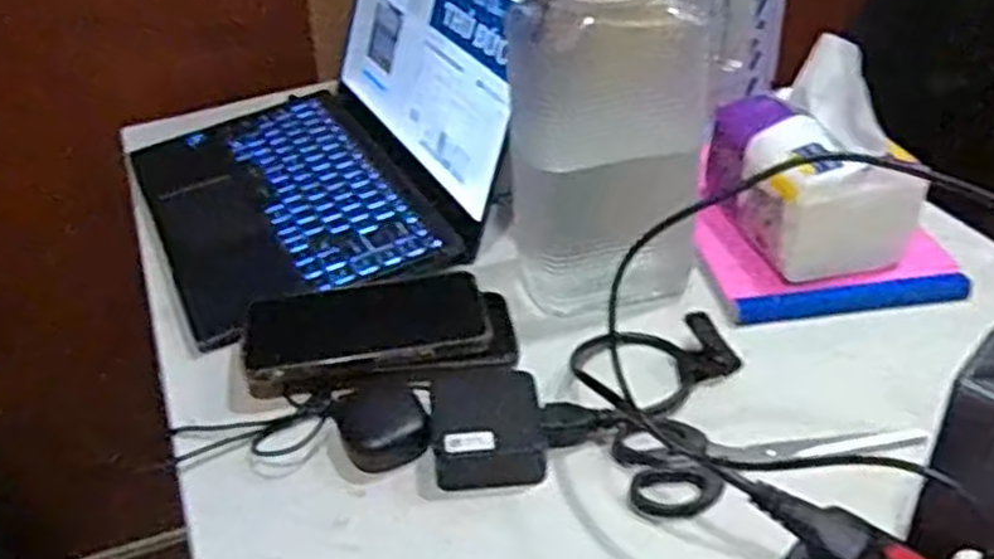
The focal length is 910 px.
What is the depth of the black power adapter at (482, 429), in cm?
52.5
